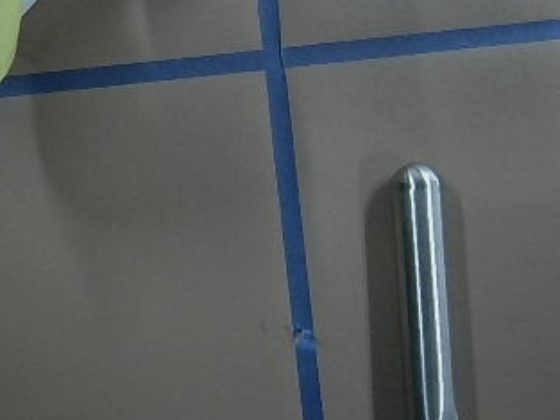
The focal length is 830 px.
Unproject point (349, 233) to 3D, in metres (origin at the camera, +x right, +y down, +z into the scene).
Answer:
(0.033, 0.011, 0.402)

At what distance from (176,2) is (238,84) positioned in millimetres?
49

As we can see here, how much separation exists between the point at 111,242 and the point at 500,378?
19.7 cm

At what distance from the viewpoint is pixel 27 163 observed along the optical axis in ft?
1.267

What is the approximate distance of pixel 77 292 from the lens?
392mm

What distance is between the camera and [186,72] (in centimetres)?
38.9

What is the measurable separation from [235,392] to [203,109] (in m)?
0.135

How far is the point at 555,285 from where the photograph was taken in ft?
1.352

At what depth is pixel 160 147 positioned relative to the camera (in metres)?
0.391

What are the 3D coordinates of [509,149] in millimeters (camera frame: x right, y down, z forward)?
(110, -30, 405)

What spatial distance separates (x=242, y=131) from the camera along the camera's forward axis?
1.291 feet

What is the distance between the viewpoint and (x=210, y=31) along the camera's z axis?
1.276 ft

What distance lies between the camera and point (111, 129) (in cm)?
38.8

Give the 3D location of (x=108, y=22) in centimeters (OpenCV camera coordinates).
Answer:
(-8.1, -8.9, 38.4)

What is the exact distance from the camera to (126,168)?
1.280ft

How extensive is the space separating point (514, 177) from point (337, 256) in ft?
0.307

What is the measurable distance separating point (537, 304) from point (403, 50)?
0.138 meters

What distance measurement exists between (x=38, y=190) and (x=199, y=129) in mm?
81
